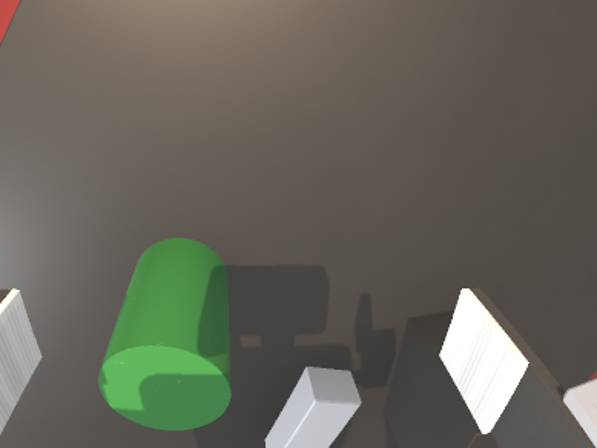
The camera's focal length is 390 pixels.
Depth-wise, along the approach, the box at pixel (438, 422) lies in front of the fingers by 5.0 centimeters.
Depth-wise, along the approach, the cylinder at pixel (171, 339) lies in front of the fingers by 3.4 centimeters.
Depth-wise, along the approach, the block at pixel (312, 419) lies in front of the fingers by 8.2 centimeters.
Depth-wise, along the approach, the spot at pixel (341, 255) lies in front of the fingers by 11.0 centimeters.
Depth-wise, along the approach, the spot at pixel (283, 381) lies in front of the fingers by 11.1 centimeters.
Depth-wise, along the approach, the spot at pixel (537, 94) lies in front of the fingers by 11.3 centimeters.
